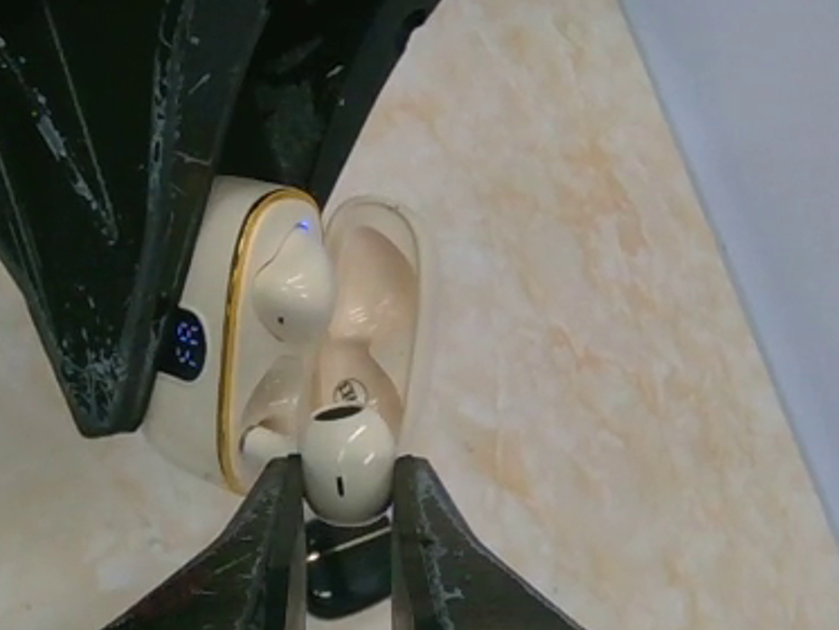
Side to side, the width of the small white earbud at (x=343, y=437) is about 13 mm.
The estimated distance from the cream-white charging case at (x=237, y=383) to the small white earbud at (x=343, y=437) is 26 mm.
